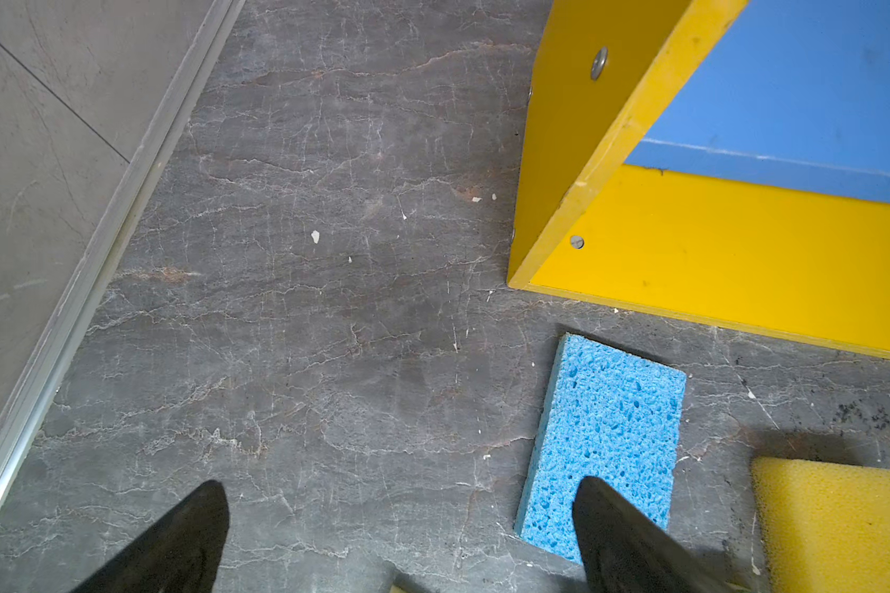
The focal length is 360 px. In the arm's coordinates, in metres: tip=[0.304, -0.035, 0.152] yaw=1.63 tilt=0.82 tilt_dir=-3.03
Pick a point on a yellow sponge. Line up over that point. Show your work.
Yellow sponge: pixel (816, 503)
Spot straight below the gripper: (410, 469)
Offset right in the picture ≈ 0.217 m
Offset up in the picture ≈ -0.014 m
Picture right, in the arm's axes = (cos(yaw), sin(yaw)) = (cos(1.63), sin(1.63)) = (-0.059, 0.998)
Picture up, in the arm's axes = (-sin(yaw), cos(yaw)) = (-0.998, -0.059)
Move = offset right * picture right + offset up * picture up = 0.217 * (-0.059, 0.998) + (-0.014) * (-0.998, -0.059) = (0.001, 0.217) m
Goal = tip + move = (0.304, -0.035) + (0.001, 0.217) = (0.305, 0.182) m
Distance to move = sqrt(0.001^2 + 0.217^2) = 0.217 m
Already lined up (within 0.02 m)? 0.217 >= 0.02, so no
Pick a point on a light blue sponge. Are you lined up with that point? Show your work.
Light blue sponge: pixel (611, 410)
Spot straight below the gripper: (410, 469)
Offset right in the picture ≈ 0.125 m
Offset up in the picture ≈ 0.033 m
Picture right, in the arm's axes = (cos(yaw), sin(yaw)) = (cos(1.63), sin(1.63)) = (-0.059, 0.998)
Picture up, in the arm's axes = (-sin(yaw), cos(yaw)) = (-0.998, -0.059)
Move = offset right * picture right + offset up * picture up = 0.125 * (-0.059, 0.998) + 0.033 * (-0.998, -0.059) = (-0.040, 0.123) m
Goal = tip + move = (0.304, -0.035) + (-0.040, 0.123) = (0.264, 0.088) m
Distance to move = sqrt((-0.040)^2 + 0.123^2) = 0.129 m
Lined up (within 0.02 m)? 0.129 >= 0.02, so no
